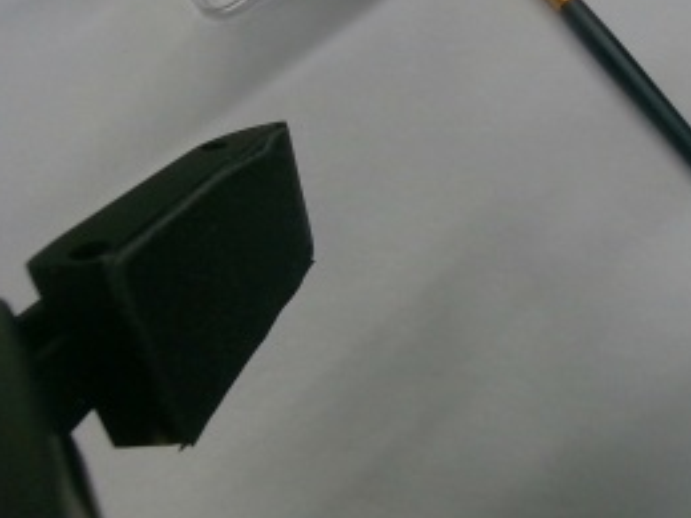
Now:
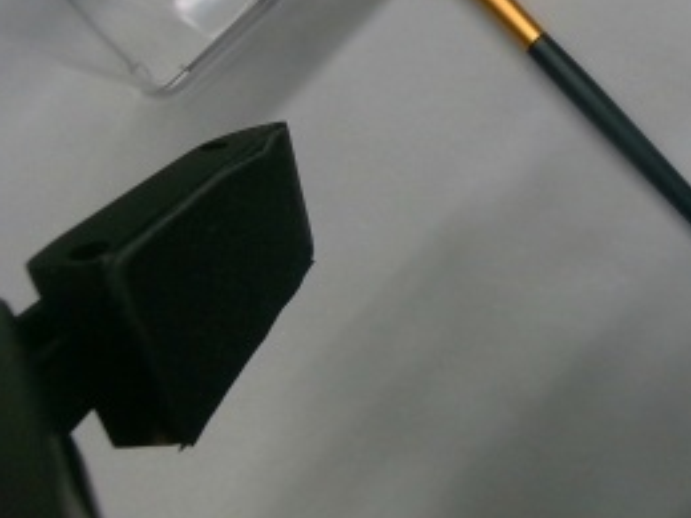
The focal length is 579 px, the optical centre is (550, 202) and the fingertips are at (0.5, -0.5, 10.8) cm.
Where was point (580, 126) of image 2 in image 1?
[601, 79]
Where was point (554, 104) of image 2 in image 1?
[577, 60]
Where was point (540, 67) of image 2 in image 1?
[568, 25]
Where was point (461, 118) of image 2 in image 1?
[492, 63]
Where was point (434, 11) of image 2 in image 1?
out of view
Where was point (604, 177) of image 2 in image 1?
[620, 127]
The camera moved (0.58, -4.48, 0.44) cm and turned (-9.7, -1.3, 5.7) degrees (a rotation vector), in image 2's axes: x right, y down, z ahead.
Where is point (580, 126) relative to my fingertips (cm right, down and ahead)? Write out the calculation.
Same point in image 1: (601, 79)
Lens distortion: small
With the camera's turn undone = (601, 79) rotated by (9.7, 1.3, -5.7) degrees = (599, -34)
Shift in y = -34 - 126 = -160 px
Pixels from centre = -34 - 202 = -236 px
Depth = (focal length * move down - pixels from centre * move ahead) / shift = (579 * (-4.48) - (-236) * 0.44) / (-160) = (-2593.92 - (-103.84)) / (-160) = -2490.08 / (-160) = 15.6 cm
Right of the camera = (x - centre x) * depth / focal length = (580 - 550) * 15.6 / 579 = 0.8 cm
Down from the camera = (y - centre y) * depth / focal length = (126 - 202) * 15.6 / 579 = -2.0 cm
Offset = (right, down, depth) - fingertips = (0.8, -2.0, 15.6) - (0.5, -0.5, 10.8) = (0.3, -1.5, 4.8) cm
Between the fingers? no
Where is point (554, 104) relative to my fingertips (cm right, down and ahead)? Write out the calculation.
Same point in image 1: (577, 60)
Lens distortion: small
With the camera's turn undone = (577, 60) rotated by (9.7, 1.3, -5.7) degrees = (572, -52)
Shift in y = -52 - 104 = -156 px
Pixels from centre = -52 - 202 = -254 px
Depth = (focal length * move down - pixels from centre * move ahead) / shift = (579 * (-4.48) - (-254) * 0.44) / (-156) = (-2593.92 - (-111.76)) / (-156) = -2482.16 / (-156) = 15.9 cm
Right of the camera = (x - centre x) * depth / focal length = (554 - 550) * 15.9 / 579 = 0.1 cm
Down from the camera = (y - centre y) * depth / focal length = (104 - 202) * 15.9 / 579 = -2.7 cm
Offset = (right, down, depth) - fingertips = (0.1, -2.7, 15.9) - (0.5, -0.5, 10.8) = (-0.4, -2.2, 5.1) cm
Between the fingers? no
